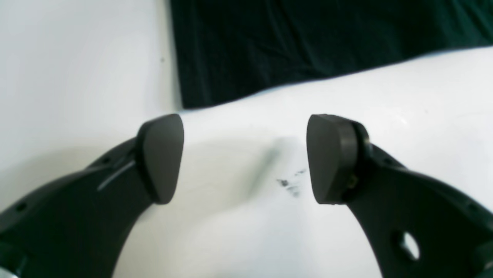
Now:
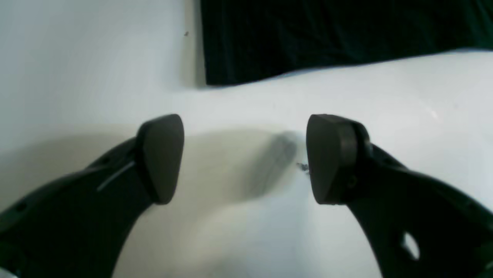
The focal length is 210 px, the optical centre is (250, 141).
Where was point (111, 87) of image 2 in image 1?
[91, 116]
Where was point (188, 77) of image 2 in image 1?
[166, 101]
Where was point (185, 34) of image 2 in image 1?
[161, 60]
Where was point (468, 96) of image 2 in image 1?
[435, 101]
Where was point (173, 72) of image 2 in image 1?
[151, 97]
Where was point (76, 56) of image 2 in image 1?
[57, 88]
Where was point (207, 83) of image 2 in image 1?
[184, 106]
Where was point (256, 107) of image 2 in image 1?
[233, 127]
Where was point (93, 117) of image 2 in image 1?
[75, 147]
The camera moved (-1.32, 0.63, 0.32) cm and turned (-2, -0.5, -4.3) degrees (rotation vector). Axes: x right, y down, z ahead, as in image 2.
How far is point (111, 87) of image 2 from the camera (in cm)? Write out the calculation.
Match in image 1: (91, 116)
Lens distortion: small
Without the rotation = (91, 116) rotated by (2, 0.5, 4.3) degrees = (96, 97)
Disparity in x = 96 − 111 = -15 px
Pixels from centre = 96 − 250 = -154 px
Depth = (focal length × move right − pixels from centre × move ahead) ÷ disparity = (210 × (-1.32) − (-154) × 0.32) ÷ (-15) = (-277.2 − (-49.28)) ÷ (-15) = -227.92 ÷ (-15) = 15.2 cm
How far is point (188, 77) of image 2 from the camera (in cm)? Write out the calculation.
Match in image 1: (166, 101)
Lens distortion: small
Without the rotation = (166, 101) rotated by (2, 0.5, 4.3) degrees = (171, 87)
Disparity in x = 171 − 188 = -17 px
Pixels from centre = 171 − 250 = -79 px
Depth = (focal length × move right − pixels from centre × move ahead) ÷ disparity = (210 × (-1.32) − (-79) × 0.32) ÷ (-17) = (-277.2 − (-25.28)) ÷ (-17) = -251.92 ÷ (-17) = 14.8 cm
